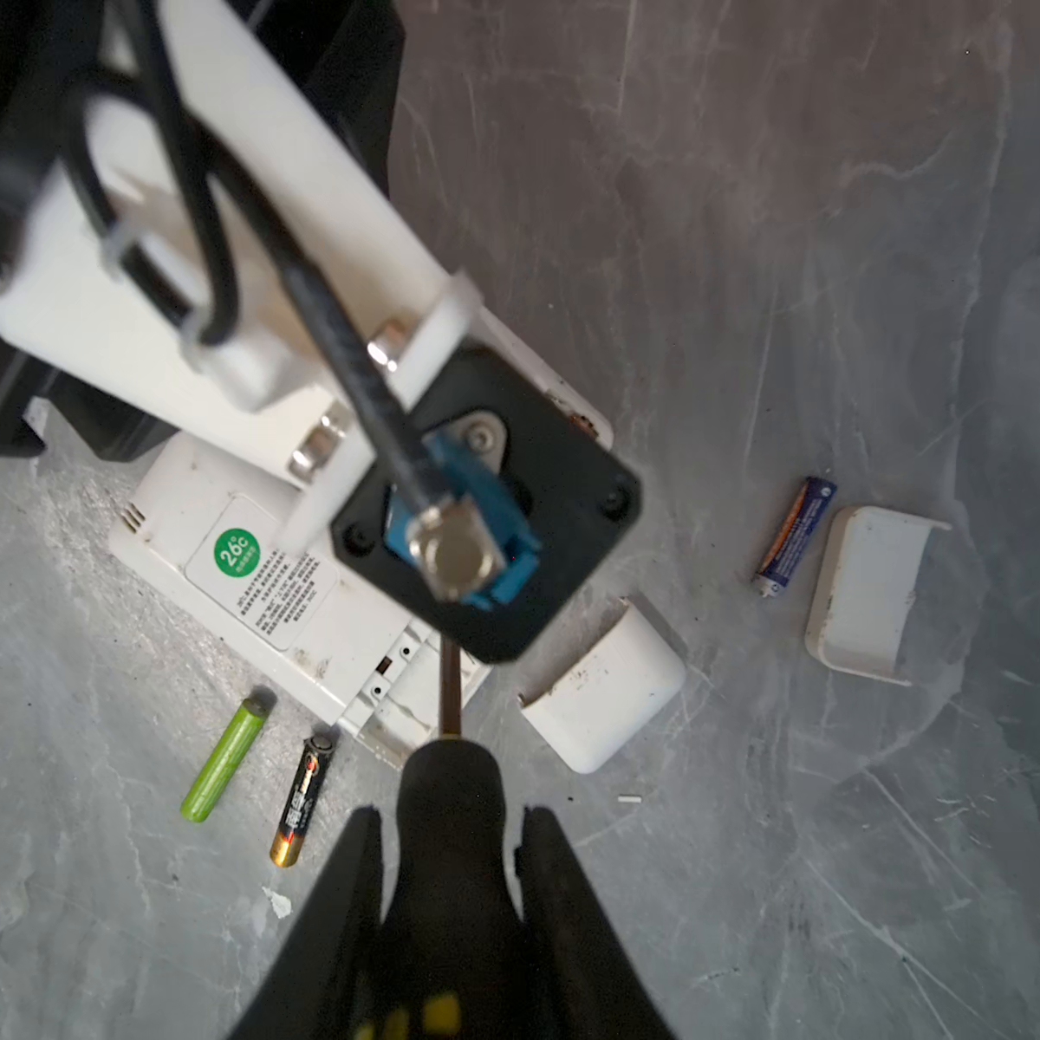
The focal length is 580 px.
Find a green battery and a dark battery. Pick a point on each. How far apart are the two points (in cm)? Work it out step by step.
Green battery: pixel (248, 720), depth ≈ 20.3 cm
Dark battery: pixel (317, 749), depth ≈ 20.6 cm
Gap across the image ≈ 2.6 cm
Depth gap = 20.6 - 20.3 = 0.3 cm
Total distance = √(gap across the image² + depth gap²) = √(2.6² + 0.3²) = 2.6 cm
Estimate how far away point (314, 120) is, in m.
0.08
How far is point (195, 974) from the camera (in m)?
0.22
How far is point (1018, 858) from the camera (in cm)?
22.5
